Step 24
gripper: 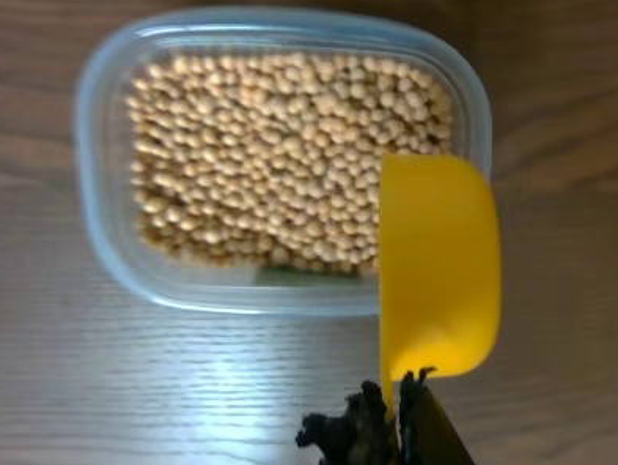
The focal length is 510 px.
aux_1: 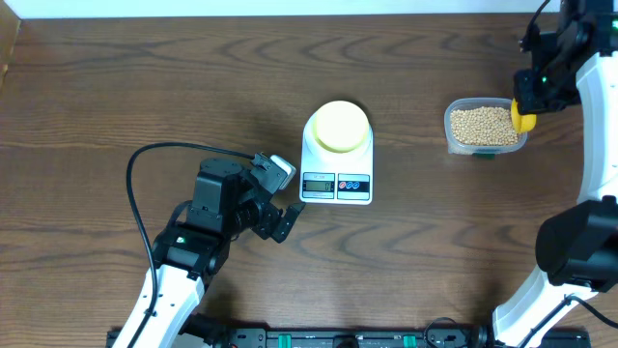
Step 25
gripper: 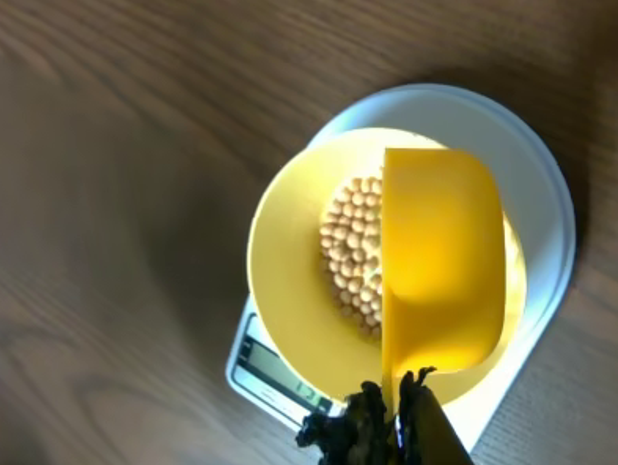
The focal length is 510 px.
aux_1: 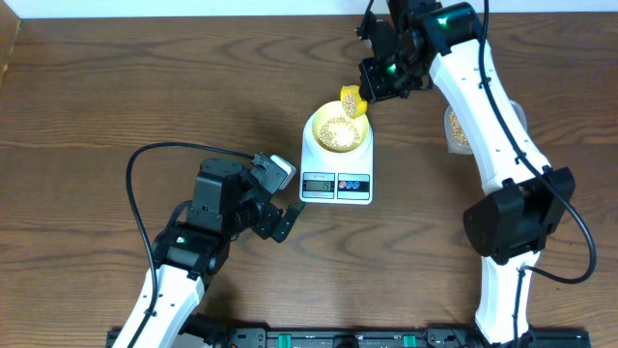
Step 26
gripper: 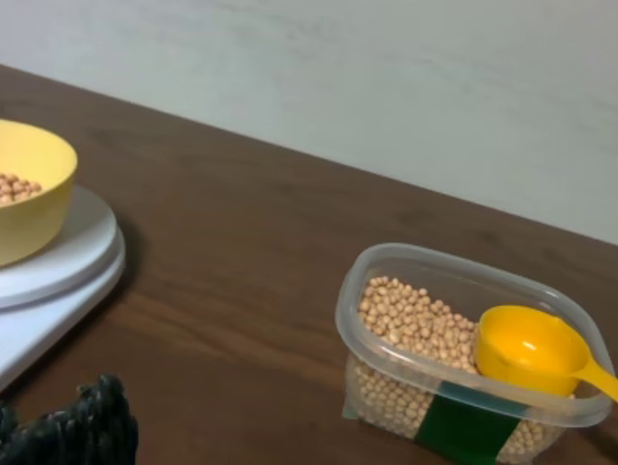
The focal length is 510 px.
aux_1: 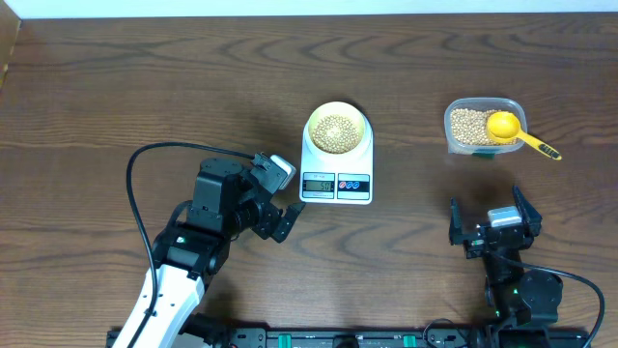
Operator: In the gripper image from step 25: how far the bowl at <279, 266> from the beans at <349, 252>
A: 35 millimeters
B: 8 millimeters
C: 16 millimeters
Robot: A: 35 millimeters
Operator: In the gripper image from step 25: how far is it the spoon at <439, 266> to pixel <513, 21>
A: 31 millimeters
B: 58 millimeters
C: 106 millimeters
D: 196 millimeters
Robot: D: 196 millimeters
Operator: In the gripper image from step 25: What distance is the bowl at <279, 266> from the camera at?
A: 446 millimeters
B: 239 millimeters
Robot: B: 239 millimeters
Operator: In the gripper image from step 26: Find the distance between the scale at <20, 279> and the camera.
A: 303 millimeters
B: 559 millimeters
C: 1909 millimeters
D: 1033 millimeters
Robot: A: 303 millimeters
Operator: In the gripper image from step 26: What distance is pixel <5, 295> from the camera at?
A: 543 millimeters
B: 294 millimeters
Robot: B: 294 millimeters
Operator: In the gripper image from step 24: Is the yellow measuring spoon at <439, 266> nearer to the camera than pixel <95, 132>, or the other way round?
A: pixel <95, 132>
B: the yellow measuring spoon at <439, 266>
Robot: B: the yellow measuring spoon at <439, 266>
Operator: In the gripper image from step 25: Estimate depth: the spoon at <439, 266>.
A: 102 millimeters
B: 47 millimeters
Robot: A: 102 millimeters
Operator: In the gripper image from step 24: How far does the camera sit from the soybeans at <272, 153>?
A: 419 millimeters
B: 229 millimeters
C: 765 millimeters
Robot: B: 229 millimeters
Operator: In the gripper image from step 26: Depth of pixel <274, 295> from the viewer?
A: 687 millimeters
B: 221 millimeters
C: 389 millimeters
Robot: C: 389 millimeters
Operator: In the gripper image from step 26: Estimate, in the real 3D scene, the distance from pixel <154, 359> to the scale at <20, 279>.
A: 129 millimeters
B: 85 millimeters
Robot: B: 85 millimeters
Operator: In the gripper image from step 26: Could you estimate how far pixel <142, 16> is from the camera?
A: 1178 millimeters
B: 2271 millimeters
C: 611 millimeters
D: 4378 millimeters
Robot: C: 611 millimeters
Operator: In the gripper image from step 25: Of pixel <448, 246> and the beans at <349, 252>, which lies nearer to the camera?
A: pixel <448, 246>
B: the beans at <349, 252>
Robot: A: pixel <448, 246>
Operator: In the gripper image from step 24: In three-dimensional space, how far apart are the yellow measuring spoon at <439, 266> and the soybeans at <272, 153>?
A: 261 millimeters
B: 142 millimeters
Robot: B: 142 millimeters
